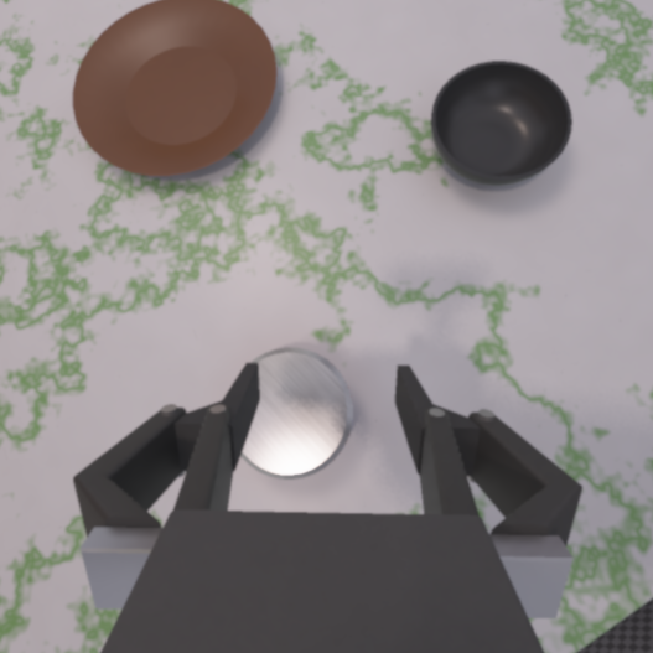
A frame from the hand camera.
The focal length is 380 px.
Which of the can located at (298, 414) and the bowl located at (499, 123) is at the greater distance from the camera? the bowl
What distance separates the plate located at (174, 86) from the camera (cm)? 33.9 centimetres
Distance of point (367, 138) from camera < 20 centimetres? nope
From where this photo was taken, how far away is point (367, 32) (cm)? 34.0 centimetres
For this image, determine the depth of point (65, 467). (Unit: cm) 28.7 centimetres
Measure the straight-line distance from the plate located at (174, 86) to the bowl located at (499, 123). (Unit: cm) 28.5 centimetres
